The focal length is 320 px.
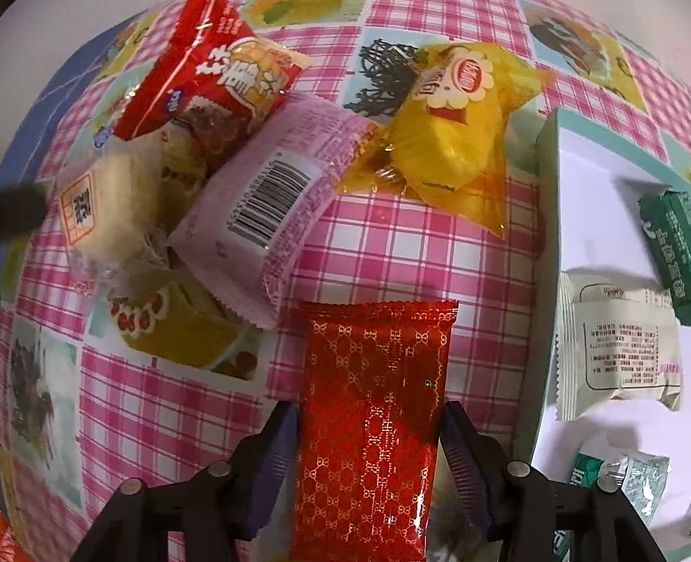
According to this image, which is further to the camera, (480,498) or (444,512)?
(444,512)

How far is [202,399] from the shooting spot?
0.127 m

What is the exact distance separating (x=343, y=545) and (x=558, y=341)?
0.124 metres

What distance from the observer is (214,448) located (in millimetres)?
121

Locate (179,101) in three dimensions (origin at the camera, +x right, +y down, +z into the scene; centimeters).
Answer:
(-6.0, -6.6, 9.0)

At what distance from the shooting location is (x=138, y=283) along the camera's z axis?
136mm

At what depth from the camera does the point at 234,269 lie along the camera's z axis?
0.358 feet

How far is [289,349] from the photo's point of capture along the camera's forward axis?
0.129m

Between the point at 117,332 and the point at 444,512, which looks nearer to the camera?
the point at 444,512

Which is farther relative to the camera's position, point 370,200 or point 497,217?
point 370,200

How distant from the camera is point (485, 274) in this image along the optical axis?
0.129 meters

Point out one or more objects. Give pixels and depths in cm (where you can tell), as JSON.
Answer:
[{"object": "red foil packet", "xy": [376, 425], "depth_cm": 10.4}, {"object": "green bar", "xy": [681, 254]}, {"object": "yellow packet", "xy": [454, 135], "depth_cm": 10.2}, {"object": "cream packet", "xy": [619, 352], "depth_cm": 9.3}, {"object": "white tray", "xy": [593, 166], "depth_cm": 13.0}, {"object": "pink barcoded packet", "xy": [273, 207], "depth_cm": 10.9}]

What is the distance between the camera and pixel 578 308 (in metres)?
0.113

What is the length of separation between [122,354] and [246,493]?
0.122 m

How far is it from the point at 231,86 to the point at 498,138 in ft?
0.340

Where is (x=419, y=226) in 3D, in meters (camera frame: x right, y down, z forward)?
(0.032, -0.024, 0.137)

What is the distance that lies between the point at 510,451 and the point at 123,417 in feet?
0.628

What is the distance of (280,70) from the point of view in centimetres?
10.8
